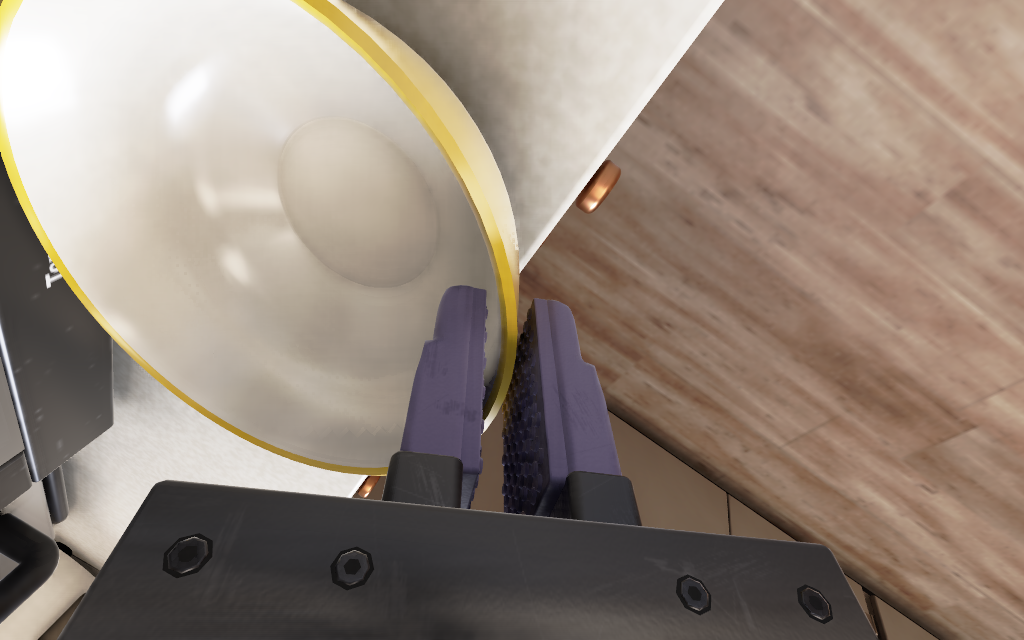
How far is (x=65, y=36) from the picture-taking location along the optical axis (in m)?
0.114

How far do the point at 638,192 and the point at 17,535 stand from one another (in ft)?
3.377

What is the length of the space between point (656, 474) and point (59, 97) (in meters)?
1.252

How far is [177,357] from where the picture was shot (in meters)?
0.172

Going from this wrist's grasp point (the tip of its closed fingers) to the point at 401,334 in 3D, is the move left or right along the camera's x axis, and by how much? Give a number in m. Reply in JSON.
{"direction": "left", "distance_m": 0.038}

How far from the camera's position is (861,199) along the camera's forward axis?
3.022 ft

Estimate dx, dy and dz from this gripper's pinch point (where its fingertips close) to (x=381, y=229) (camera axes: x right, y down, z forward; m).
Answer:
(-0.042, -0.040, 0.040)

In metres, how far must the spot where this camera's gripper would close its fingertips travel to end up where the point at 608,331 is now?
1.154

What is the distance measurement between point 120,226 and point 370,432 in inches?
4.18

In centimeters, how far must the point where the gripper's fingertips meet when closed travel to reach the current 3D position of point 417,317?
5.9

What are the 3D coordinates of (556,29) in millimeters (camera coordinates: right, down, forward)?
(12, -77, 128)

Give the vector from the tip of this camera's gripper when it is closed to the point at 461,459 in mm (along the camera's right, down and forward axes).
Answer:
(-4, 15, -52)

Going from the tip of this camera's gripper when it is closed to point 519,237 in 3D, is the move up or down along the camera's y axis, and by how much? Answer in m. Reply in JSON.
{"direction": "up", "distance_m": 0.036}

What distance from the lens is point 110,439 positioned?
1.172 feet

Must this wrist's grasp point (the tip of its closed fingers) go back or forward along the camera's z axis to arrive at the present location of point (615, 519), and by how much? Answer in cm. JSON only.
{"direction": "back", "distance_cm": 5.7}

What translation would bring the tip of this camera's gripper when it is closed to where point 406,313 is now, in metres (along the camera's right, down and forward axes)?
(-0.036, -0.010, 0.052)

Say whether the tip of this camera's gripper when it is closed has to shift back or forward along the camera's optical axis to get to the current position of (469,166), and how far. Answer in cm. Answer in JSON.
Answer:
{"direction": "back", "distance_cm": 3.9}

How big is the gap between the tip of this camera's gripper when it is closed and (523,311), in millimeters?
1171

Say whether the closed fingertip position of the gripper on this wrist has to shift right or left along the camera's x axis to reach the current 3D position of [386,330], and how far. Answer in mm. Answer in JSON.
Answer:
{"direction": "left", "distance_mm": 44}

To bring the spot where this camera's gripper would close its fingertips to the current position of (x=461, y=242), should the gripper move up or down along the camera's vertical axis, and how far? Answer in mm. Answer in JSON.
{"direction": "up", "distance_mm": 33}
